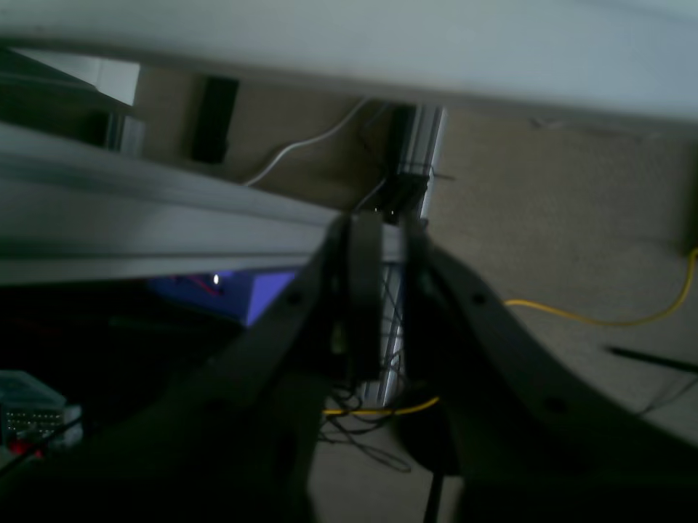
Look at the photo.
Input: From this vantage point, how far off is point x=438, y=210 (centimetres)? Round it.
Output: 82 cm
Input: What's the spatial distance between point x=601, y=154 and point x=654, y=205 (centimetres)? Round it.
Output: 13 cm
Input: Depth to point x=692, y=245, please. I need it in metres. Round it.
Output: 0.67 m
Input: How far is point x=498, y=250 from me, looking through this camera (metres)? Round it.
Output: 0.78 m
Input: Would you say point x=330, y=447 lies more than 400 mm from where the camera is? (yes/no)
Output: Yes
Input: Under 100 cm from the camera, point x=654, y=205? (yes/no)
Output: Yes
